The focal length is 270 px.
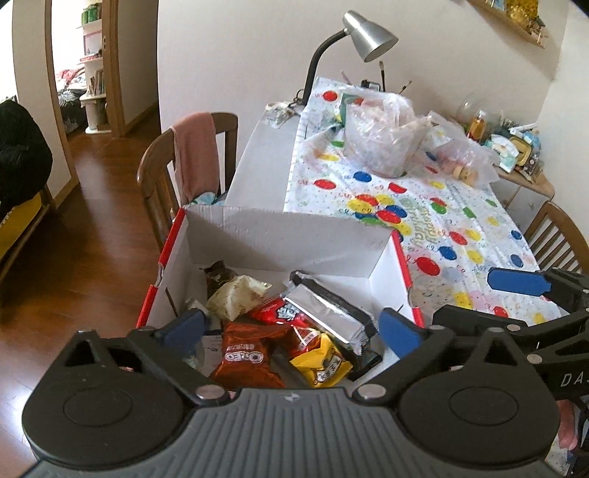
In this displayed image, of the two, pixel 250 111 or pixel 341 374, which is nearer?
pixel 341 374

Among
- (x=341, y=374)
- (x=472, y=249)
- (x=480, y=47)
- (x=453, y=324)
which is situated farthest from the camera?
(x=480, y=47)

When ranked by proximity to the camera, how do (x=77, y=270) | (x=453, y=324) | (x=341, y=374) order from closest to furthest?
1. (x=453, y=324)
2. (x=341, y=374)
3. (x=77, y=270)

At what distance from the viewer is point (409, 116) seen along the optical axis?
58.2 cm

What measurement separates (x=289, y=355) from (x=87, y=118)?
10.677ft

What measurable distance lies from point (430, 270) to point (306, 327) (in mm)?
285

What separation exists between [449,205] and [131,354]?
2.369 feet

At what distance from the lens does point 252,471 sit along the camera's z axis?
0.037m

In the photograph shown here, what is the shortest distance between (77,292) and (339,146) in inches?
53.06

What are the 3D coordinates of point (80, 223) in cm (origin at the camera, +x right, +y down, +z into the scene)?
(-132.5, -13.4, 136.0)

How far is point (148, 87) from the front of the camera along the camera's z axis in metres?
2.363

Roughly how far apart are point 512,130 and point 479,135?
1.005ft

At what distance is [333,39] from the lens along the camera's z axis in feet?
2.278

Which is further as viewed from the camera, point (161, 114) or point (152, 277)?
point (152, 277)

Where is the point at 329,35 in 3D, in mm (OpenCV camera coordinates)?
(140, -773, 794)

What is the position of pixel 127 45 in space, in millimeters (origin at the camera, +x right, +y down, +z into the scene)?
(-1513, -1839, 1694)

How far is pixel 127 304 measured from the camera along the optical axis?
3.561 ft

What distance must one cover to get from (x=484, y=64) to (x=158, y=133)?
2572 millimetres

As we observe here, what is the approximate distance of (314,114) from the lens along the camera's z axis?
83.3cm

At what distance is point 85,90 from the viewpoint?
2032mm

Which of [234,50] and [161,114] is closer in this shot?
[234,50]

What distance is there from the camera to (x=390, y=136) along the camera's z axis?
576mm

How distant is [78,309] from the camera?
1000 mm
